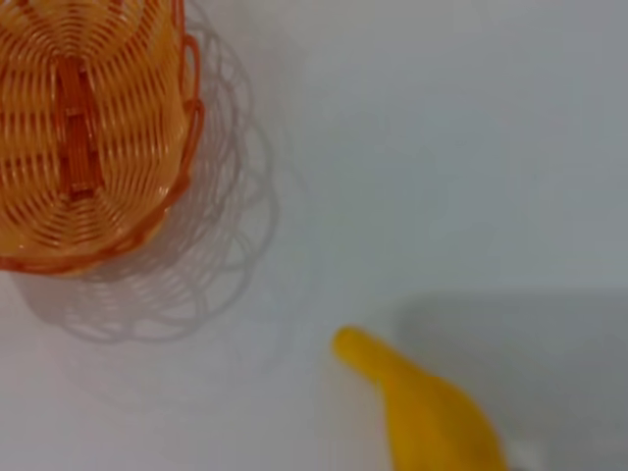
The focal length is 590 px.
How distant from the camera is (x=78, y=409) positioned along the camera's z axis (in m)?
0.218

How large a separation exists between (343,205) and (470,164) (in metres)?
0.057

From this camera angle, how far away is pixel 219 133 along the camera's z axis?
0.883ft

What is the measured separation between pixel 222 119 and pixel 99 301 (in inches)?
3.83

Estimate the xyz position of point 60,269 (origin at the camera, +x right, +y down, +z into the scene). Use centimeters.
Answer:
(-8.9, 1.1, 20.6)

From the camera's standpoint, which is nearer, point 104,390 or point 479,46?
point 104,390

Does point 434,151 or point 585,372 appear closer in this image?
point 585,372

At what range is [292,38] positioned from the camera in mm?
293

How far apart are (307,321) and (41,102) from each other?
161 mm

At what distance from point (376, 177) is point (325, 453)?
11.4 centimetres

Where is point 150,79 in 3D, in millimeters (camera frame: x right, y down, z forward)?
(-76, -70, 268)

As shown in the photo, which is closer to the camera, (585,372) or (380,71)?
(585,372)

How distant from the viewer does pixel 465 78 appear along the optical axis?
0.275m

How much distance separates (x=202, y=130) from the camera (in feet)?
0.886

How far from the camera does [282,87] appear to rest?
0.279 meters

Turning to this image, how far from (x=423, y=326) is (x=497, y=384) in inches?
1.28

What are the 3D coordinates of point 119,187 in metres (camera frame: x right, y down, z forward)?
(-0.084, -0.020, 0.249)

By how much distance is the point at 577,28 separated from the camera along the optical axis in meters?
0.285

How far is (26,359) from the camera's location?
0.745 ft

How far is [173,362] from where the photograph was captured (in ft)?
0.733

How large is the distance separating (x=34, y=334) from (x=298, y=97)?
0.150m
